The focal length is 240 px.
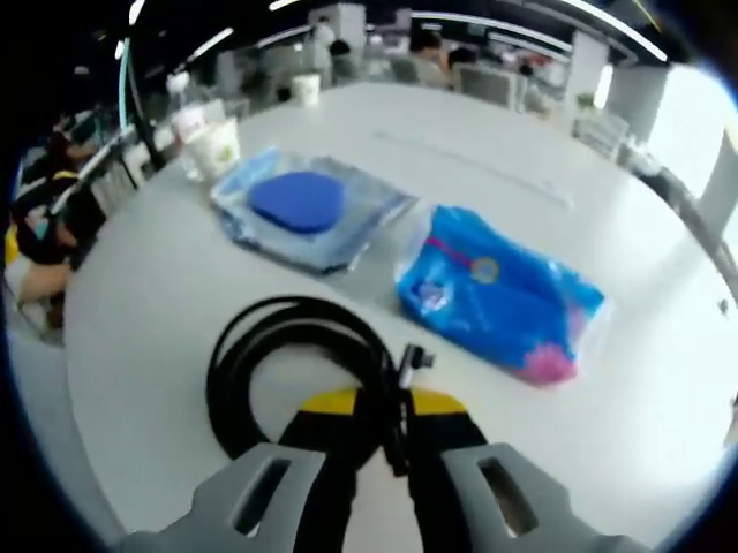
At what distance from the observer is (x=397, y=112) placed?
1.368 ft

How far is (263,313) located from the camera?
0.15 m

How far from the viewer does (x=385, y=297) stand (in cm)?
15.7

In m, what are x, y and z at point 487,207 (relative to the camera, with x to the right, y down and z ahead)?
(0.106, -0.072, 0.218)

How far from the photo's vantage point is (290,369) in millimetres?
128

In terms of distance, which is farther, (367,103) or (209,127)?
(367,103)

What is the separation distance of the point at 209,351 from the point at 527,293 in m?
0.21

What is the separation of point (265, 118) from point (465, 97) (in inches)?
24.45

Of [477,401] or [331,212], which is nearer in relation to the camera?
[477,401]

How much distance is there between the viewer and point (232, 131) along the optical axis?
211 millimetres

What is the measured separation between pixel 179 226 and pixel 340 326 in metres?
0.24

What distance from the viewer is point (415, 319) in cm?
14.7

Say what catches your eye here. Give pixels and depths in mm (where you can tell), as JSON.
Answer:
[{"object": "blue packet", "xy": [503, 294], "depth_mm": 137}, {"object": "black cable coil", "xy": [287, 373]}]

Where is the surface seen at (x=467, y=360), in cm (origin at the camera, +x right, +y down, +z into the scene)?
(5.1, 4.6, 13.1)

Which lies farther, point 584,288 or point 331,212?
point 331,212

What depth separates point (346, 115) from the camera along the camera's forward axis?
405 mm

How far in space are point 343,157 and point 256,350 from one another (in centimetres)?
24.9

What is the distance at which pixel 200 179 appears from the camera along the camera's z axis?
0.900 ft
